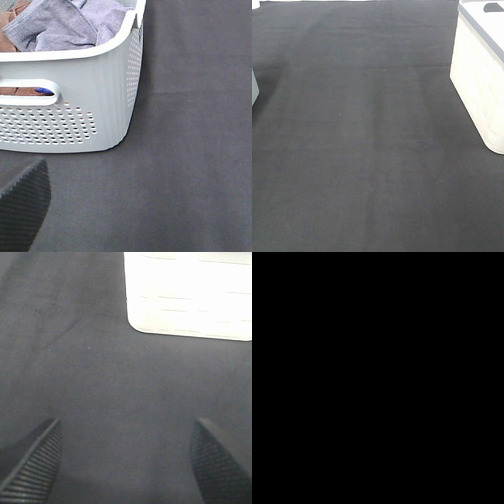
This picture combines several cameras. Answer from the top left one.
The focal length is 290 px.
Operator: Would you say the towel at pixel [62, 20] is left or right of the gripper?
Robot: Left.
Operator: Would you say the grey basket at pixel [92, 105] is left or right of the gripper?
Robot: Left.
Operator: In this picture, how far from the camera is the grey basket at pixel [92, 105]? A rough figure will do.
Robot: 31cm.
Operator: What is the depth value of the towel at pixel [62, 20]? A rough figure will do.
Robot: 44cm.
